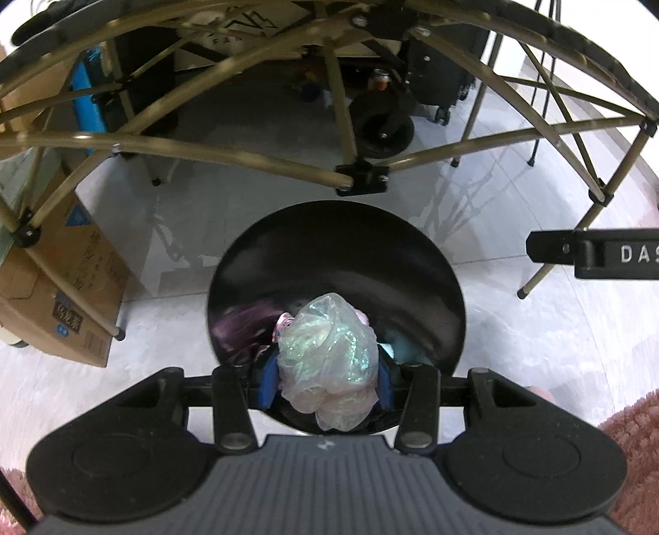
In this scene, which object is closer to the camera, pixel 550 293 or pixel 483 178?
pixel 550 293

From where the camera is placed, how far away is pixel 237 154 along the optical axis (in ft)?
0.715

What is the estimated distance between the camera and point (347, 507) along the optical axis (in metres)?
0.041

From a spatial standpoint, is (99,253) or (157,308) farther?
(157,308)

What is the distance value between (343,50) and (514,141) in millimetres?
524

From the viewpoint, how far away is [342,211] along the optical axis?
301mm

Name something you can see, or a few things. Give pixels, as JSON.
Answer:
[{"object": "crumpled clear plastic wrapper", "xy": [329, 358]}, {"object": "cardboard box", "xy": [61, 296]}, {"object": "round black trash bin", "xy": [336, 263]}]

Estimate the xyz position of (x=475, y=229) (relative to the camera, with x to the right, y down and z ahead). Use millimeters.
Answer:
(351, -110, 669)

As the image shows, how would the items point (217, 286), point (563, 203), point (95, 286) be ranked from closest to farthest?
1. point (217, 286)
2. point (95, 286)
3. point (563, 203)

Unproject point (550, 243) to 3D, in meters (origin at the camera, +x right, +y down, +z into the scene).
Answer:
(0.122, -0.018, 0.137)

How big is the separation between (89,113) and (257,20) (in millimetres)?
572

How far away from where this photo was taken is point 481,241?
652 millimetres

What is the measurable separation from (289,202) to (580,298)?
767 mm

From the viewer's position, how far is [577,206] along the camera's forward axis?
776 millimetres

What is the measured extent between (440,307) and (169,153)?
0.887ft

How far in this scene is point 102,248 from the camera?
45.1 cm

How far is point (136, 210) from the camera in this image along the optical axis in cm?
65.1

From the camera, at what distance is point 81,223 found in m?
0.382
